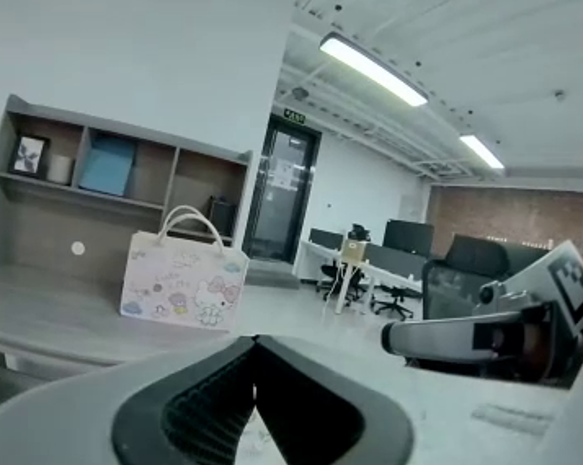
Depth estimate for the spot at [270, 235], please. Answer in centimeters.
400.7 cm
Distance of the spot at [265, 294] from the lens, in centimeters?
335.1 cm
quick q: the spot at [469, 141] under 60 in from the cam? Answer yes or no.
No
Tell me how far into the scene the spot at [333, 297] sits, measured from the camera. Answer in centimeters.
381.6 cm
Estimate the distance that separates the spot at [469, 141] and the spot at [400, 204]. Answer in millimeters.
2388 mm
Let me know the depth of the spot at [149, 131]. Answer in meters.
0.736 m
